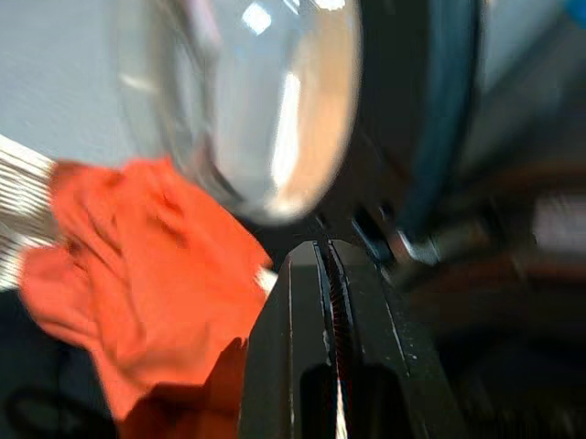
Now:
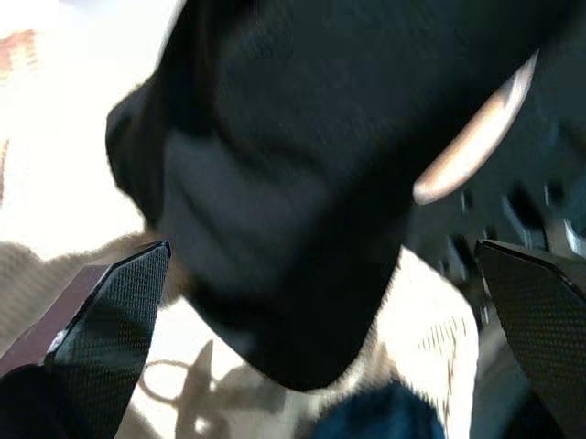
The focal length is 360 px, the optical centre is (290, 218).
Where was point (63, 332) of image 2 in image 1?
on the gripper
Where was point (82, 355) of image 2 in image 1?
on the gripper
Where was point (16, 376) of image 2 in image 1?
on the gripper
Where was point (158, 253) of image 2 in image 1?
on the gripper
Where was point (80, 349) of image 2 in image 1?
on the gripper
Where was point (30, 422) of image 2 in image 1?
on the gripper
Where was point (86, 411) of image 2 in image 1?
on the gripper
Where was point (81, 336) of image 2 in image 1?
on the gripper
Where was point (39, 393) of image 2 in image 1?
on the gripper
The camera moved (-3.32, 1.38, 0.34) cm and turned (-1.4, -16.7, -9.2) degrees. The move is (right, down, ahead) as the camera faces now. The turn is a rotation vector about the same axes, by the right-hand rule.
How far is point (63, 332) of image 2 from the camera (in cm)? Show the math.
Same point in image 1: it moves with the camera, so can't triangulate
Depth ≈ 6.2 cm
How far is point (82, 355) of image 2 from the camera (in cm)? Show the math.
Same point in image 1: it moves with the camera, so can't triangulate
Depth ≈ 6.6 cm
